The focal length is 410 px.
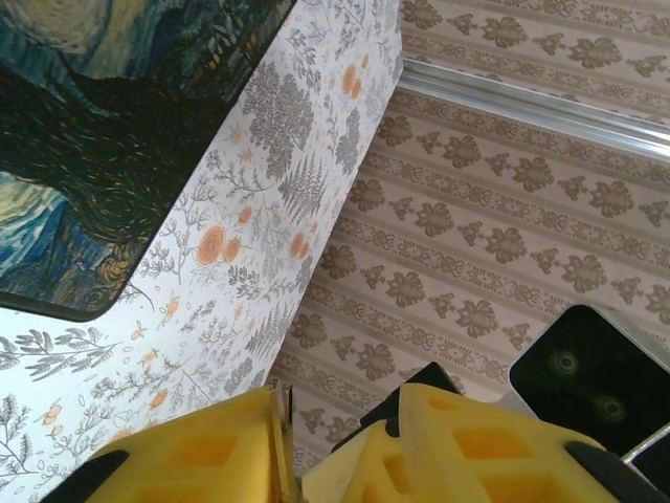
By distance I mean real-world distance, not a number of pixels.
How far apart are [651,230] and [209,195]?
0.720 m

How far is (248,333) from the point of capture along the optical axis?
0.554 m

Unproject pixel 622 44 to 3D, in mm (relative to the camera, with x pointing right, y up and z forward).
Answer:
(387, 283, 551)

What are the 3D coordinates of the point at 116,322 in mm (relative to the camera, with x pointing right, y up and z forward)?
(-167, -53, 305)

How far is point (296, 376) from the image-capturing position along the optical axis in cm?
75.4

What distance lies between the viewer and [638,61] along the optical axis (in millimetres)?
567

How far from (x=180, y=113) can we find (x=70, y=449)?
0.289 meters

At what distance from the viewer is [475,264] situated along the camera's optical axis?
0.730 meters

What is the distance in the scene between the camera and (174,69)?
156mm

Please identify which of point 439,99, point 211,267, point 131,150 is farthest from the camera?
point 439,99

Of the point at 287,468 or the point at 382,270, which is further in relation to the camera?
the point at 382,270

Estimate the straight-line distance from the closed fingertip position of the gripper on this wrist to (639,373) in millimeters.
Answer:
96

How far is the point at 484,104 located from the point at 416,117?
0.422 ft

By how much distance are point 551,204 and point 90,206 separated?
74.6 centimetres

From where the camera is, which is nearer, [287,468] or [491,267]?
[287,468]

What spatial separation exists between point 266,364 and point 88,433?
1.179ft

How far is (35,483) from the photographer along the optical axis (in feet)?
0.951

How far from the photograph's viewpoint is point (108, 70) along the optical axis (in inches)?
5.16

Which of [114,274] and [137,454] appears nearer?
[137,454]

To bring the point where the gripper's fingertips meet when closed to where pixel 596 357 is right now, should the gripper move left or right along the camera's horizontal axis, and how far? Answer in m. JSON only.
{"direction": "right", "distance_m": 0.083}

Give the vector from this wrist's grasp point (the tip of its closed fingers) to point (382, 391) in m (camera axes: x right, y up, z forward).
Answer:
(0.076, -0.212, 0.626)

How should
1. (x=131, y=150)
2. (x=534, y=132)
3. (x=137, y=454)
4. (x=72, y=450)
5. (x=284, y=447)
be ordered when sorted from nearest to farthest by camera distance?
(x=137, y=454), (x=284, y=447), (x=131, y=150), (x=72, y=450), (x=534, y=132)

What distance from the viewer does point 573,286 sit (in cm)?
69.2

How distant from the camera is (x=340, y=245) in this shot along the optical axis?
0.786 m

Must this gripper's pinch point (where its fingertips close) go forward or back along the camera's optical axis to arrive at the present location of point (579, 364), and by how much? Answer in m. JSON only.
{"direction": "forward", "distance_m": 0.043}

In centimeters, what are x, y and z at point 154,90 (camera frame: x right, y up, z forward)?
(-6.9, 6.0, 15.1)
